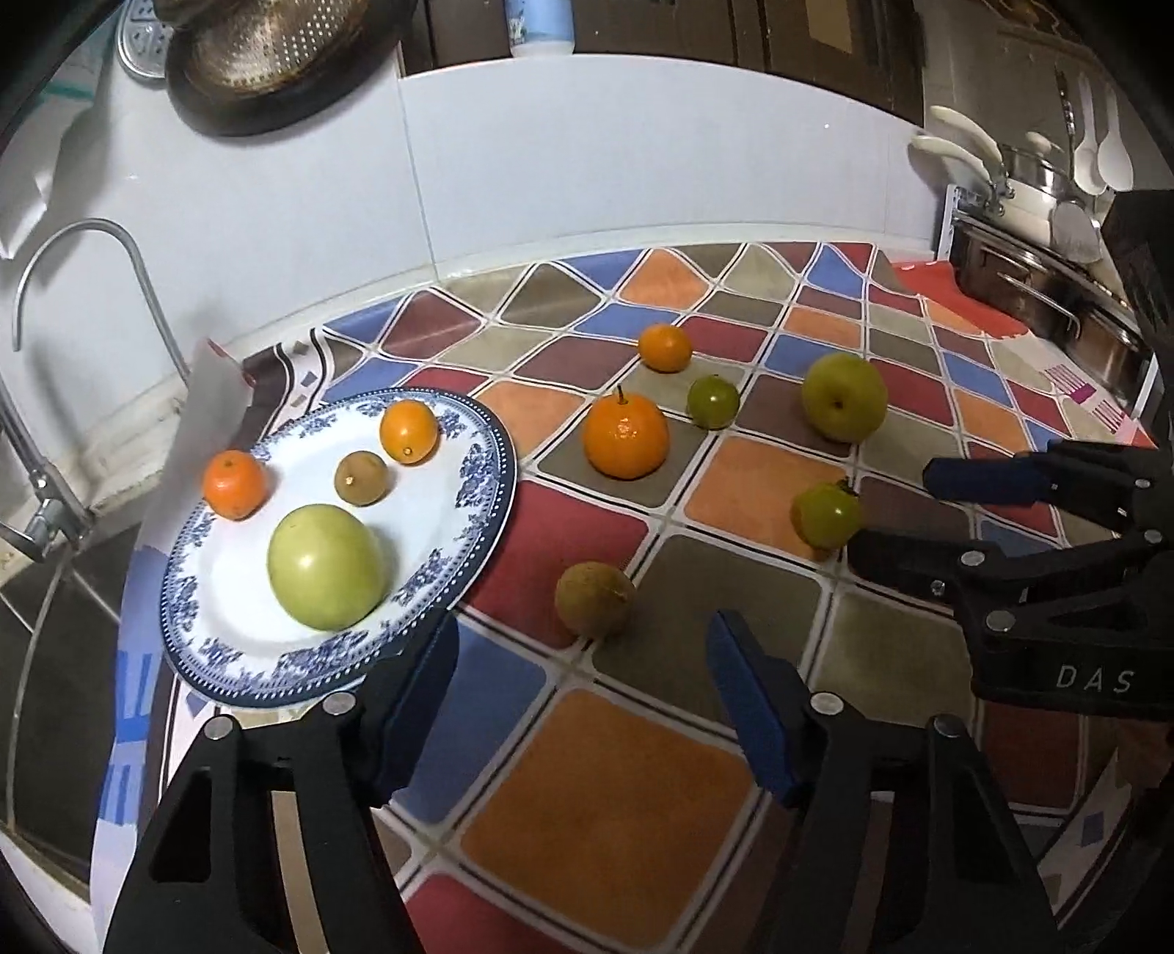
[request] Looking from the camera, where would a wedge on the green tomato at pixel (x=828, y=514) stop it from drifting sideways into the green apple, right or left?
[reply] left
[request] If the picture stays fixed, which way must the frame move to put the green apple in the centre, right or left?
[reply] left
